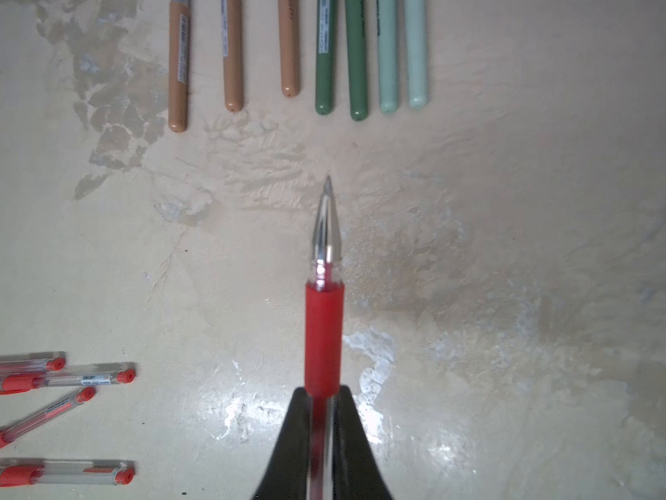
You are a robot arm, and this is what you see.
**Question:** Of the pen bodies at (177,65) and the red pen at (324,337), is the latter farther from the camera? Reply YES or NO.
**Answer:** NO

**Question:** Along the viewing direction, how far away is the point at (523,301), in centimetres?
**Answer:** 15.1 centimetres

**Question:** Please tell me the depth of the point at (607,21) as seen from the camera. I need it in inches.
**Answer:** 5.8 inches

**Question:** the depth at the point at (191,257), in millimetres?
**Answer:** 187 millimetres

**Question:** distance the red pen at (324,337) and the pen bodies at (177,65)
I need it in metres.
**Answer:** 0.203 metres

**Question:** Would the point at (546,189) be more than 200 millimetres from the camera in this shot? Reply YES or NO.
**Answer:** NO

